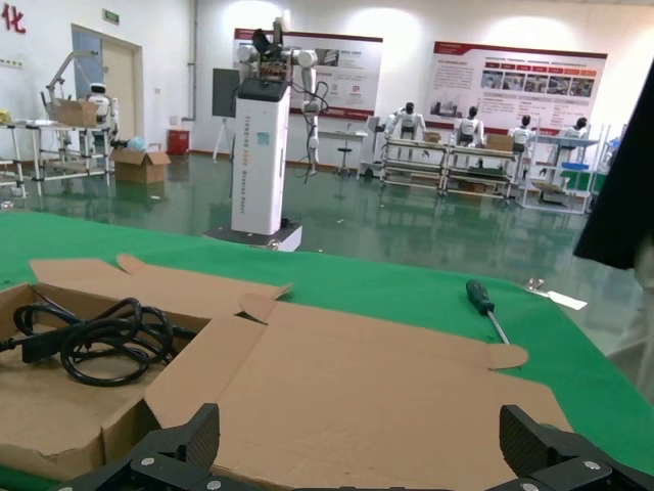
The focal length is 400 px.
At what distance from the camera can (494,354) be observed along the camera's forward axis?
0.47 m

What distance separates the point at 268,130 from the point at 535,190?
491.9cm

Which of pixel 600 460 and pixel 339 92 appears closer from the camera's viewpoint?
pixel 600 460

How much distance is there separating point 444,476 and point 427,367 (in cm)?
15.0

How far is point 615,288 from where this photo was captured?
10.800 ft

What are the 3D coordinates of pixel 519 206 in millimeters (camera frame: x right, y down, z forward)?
(2755, -605, 5769)

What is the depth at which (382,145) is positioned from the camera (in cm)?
618.7

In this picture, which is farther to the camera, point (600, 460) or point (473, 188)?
point (473, 188)

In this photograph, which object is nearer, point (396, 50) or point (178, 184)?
point (178, 184)

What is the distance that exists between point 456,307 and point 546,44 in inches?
263.31

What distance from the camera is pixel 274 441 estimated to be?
294 mm

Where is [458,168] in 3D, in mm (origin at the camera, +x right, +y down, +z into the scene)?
(1905, -1176, 5903)

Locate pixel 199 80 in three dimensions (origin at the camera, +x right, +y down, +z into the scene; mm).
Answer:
(-2194, -2839, 6745)

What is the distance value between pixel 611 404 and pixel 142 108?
6.96 m

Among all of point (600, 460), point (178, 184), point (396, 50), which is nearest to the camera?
point (600, 460)

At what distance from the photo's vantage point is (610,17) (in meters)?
5.60

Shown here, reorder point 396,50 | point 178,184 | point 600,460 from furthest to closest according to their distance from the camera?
point 396,50
point 178,184
point 600,460

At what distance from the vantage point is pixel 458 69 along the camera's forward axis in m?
6.05

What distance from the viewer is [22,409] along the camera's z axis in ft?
1.15

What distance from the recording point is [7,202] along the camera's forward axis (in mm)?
3763

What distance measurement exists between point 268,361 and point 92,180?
5362mm

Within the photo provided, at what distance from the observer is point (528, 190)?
5.95 m

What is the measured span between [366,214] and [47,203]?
3260 millimetres
